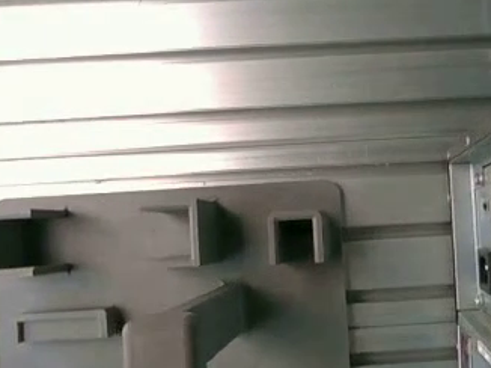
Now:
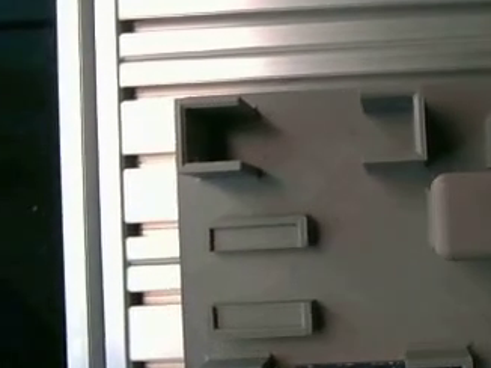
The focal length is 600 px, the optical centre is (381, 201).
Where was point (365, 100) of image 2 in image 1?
[147, 209]
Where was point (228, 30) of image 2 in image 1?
[42, 136]
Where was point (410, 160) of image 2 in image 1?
[184, 267]
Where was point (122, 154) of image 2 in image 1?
out of view
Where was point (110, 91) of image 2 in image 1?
out of view
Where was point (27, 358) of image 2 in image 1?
out of view
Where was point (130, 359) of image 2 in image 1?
out of view
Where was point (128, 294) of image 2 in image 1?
out of view
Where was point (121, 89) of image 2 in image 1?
out of view
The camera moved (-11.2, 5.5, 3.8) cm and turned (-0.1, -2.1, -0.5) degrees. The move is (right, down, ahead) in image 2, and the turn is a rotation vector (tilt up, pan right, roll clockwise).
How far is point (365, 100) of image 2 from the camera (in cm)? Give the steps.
Match in image 1: (147, 209)
Lens distortion: small
Corrected for the turn = (147, 209) rotated by (0.1, 2.1, 0.5) degrees = (172, 206)
Parallax in x = 172 - 365 = -193 px
Pixels from centre = 172 - 381 = -209 px
Depth = (focal length * move right - pixels from centre * move ahead) / parallax = (600 * (-11.2) - (-209) * 3.8) / (-193) = (-6720 - (-794.2)) / (-193) = -5925.8 / (-193) = 30.7 cm
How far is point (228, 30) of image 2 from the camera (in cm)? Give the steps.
Match in image 1: (42, 136)
Lens distortion: small
Corrected for the turn = (42, 136) rotated by (0.1, 2.1, 0.5) degrees = (71, 133)
Parallax in x = 71 - 228 = -157 px
Pixels from centre = 71 - 381 = -310 px
Depth = (focal length * move right - pixels from centre * move ahead) / parallax = (600 * (-11.2) - (-310) * 3.8) / (-157) = (-6720 - (-1178)) / (-157) = -5542 / (-157) = 35.3 cm
